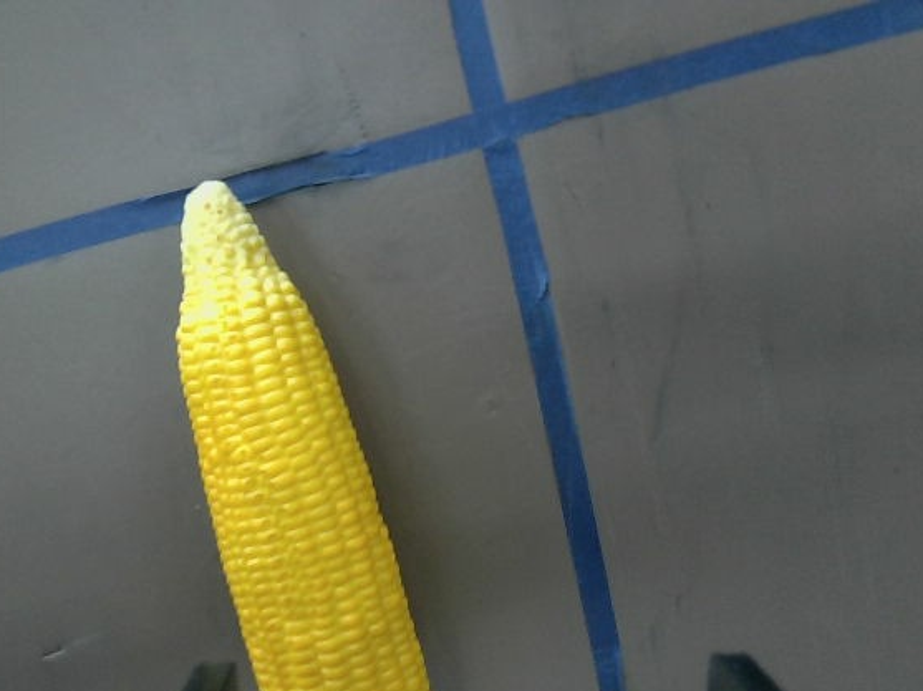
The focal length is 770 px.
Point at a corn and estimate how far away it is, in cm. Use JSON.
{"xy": [305, 546], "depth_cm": 22.0}
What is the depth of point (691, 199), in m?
0.229
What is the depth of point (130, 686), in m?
0.288
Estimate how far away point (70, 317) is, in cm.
25.7
